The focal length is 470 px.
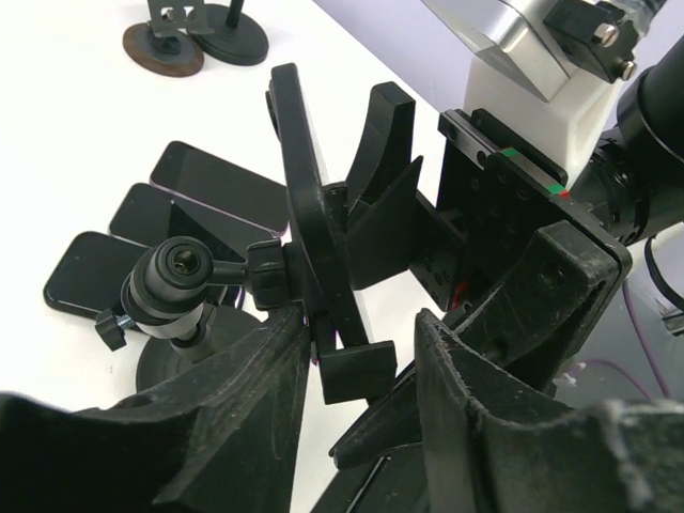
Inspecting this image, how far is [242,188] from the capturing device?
0.520 m

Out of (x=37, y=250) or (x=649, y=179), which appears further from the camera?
(x=37, y=250)

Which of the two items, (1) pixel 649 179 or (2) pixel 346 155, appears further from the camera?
(2) pixel 346 155

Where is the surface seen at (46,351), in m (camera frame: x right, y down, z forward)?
(-0.224, 0.072, 0.365)

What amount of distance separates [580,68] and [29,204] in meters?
0.448

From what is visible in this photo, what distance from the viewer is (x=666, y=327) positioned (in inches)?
28.84

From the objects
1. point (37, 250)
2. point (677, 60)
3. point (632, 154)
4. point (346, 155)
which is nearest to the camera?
point (677, 60)

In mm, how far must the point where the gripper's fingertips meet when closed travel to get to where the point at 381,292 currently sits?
383

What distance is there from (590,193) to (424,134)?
1.932 feet

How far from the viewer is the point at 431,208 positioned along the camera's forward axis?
19.7cm

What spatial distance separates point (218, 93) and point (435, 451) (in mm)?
580

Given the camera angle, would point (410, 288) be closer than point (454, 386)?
No

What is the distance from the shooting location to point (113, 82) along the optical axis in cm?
53.7

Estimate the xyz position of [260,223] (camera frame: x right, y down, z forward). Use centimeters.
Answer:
(-8.7, -3.5, 50.5)

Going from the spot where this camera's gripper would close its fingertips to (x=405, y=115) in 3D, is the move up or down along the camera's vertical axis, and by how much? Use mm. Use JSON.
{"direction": "up", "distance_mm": 73}

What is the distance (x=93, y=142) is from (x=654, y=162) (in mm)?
490

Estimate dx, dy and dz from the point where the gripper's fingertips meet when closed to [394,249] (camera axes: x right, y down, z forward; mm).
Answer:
(18, -21, 61)

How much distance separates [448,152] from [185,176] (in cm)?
37.8

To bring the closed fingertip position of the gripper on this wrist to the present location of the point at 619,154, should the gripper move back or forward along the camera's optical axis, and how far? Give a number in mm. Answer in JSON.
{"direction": "forward", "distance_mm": 38}

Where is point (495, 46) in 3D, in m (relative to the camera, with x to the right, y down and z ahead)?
(0.042, -0.057, 0.123)

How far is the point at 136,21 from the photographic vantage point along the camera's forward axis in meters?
0.607

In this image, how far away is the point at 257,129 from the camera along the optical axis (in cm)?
58.8

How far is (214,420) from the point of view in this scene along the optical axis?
7.3 cm

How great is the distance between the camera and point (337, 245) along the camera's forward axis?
125 millimetres

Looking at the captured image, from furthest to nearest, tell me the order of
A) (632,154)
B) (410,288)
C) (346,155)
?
(346,155), (410,288), (632,154)

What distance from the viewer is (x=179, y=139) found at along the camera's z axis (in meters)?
0.529

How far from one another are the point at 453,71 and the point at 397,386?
0.742 metres
